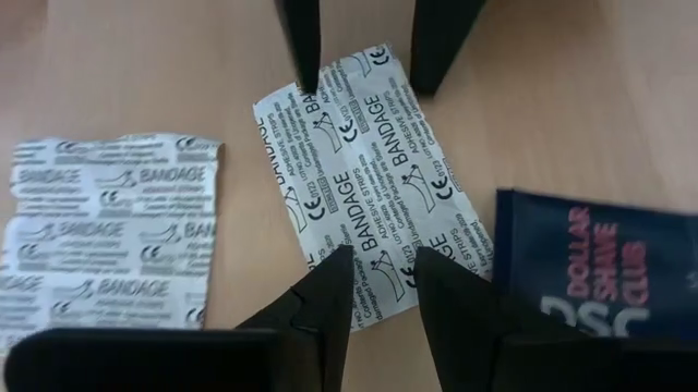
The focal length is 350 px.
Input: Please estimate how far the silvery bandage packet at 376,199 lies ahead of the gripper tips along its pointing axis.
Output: 0.4 inches
